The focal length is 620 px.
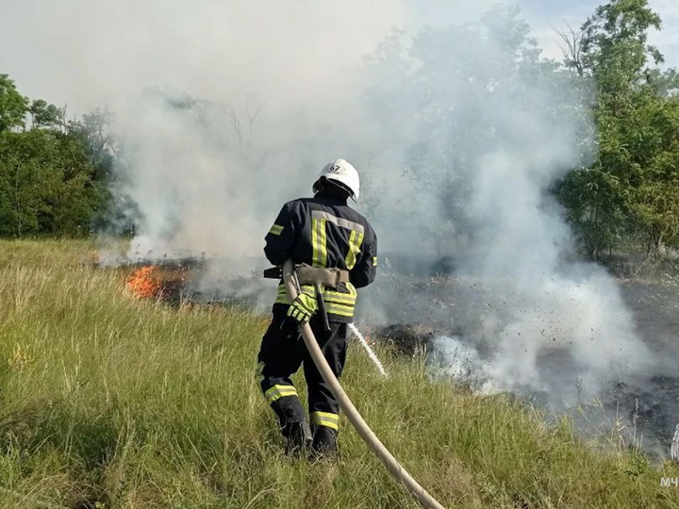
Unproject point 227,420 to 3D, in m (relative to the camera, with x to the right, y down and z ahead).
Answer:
(-0.68, 1.01, 3.74)

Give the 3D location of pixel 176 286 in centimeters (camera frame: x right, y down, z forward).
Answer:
(-266, 52, 1001)

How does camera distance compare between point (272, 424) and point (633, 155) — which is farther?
point (633, 155)

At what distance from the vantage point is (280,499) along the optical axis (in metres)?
2.94

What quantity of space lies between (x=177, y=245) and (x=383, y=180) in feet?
16.2

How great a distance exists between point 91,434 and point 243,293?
237 inches

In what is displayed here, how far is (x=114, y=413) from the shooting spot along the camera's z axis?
12.3ft

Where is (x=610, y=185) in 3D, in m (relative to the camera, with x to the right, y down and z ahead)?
(4.67, -1.19, 10.77)

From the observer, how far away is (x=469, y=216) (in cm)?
1068

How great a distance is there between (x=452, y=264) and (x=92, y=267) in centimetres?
648

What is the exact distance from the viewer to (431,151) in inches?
429

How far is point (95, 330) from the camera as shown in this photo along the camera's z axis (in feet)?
18.3

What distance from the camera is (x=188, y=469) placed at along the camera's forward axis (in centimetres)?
321

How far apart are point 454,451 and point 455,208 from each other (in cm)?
769

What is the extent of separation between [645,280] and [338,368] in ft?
25.6

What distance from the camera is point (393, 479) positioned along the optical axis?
10.4 feet

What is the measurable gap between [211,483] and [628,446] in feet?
9.53

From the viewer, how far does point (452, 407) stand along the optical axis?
169 inches

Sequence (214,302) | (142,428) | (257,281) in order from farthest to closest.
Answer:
(257,281) > (214,302) > (142,428)

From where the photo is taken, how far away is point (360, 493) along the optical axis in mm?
3086

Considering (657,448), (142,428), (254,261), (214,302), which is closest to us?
(142,428)

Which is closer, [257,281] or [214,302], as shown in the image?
[214,302]

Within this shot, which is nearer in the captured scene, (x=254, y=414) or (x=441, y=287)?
(x=254, y=414)
